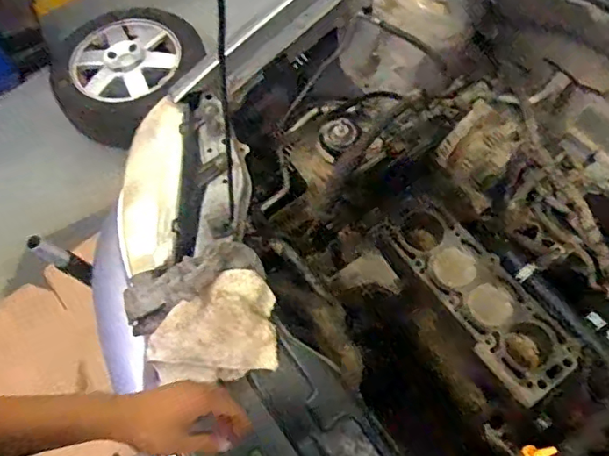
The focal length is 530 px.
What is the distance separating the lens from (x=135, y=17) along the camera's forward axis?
1911 mm

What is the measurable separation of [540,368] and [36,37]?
7.513 ft

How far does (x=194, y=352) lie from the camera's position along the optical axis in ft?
2.56

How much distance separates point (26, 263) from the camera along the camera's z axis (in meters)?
1.71

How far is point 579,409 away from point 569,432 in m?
0.04

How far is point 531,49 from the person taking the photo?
1.08 meters

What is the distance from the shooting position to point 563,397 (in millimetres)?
903

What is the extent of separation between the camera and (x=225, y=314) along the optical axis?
775 millimetres

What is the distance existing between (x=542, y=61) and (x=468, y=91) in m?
0.15

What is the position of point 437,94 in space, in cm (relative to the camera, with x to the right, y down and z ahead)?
(28.3, -28.5, 112.7)

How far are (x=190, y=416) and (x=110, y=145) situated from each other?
1.64 m

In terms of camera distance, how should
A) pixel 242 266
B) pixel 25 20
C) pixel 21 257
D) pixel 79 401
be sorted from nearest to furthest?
pixel 79 401
pixel 242 266
pixel 21 257
pixel 25 20

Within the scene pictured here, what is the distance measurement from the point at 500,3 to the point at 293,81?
426 millimetres

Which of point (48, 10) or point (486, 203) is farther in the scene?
point (48, 10)

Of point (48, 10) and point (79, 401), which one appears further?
point (48, 10)

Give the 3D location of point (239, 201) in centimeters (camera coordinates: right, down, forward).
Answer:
(-11.1, -4.5, 90.1)

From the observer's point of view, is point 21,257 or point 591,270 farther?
point 21,257

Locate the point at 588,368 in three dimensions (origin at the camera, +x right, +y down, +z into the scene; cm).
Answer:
(48.5, 24.0, 90.5)

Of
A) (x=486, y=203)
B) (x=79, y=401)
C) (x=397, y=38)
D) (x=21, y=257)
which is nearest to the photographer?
(x=79, y=401)

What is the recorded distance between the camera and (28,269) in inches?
67.01

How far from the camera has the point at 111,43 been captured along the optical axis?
6.286ft

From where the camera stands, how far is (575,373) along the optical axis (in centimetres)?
90.6

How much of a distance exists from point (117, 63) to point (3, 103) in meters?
0.42
